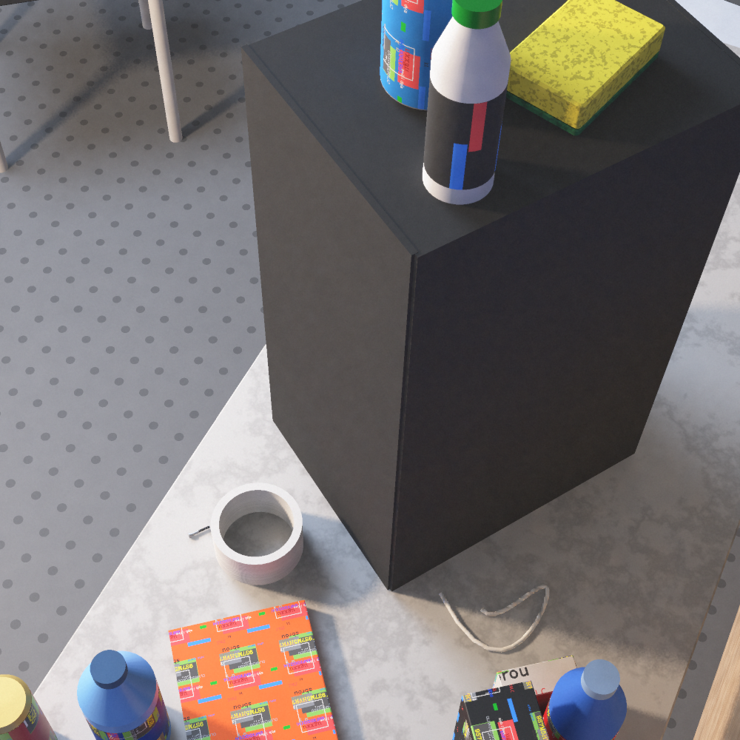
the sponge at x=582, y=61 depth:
917 millimetres.
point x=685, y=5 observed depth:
2374 millimetres.
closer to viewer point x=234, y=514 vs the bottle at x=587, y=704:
The bottle at x=587, y=704.
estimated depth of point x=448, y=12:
849 millimetres.
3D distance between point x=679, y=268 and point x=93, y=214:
1798 millimetres.
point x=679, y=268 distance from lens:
1095 millimetres.
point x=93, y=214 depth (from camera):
2661 millimetres.
